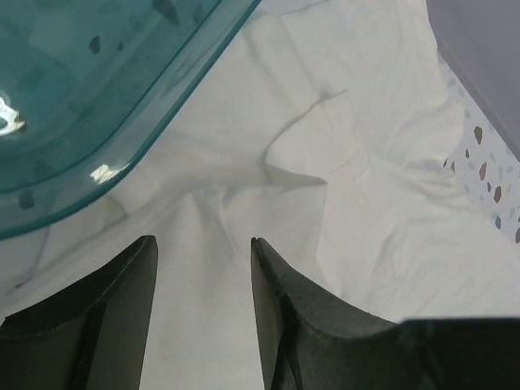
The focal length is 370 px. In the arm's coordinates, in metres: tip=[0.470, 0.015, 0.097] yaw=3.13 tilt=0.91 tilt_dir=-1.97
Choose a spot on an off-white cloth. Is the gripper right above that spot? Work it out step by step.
Off-white cloth: pixel (310, 143)
Where the gripper would land: (145, 221)
Error right in the image ≈ 0.125 m
Error up in the image ≈ 0.053 m
Image right, in the arm's axes = (cos(yaw), sin(yaw)) = (cos(3.13), sin(3.13)) = (-1.000, 0.012)
Image up, in the arm's axes = (-sin(yaw), cos(yaw)) = (-0.012, -1.000)
Move = error right × image right + error up × image up = 0.125 × (-1.000, 0.012) + 0.053 × (-0.012, -1.000) = (-0.126, -0.051) m
New position = tip + move = (0.470, 0.015) + (-0.126, -0.051) = (0.344, -0.036) m
Distance to move = √((-0.126)² + (-0.051)²) = 0.136 m
Lined up (within 0.02 m)? 0.136 ≥ 0.02, so no
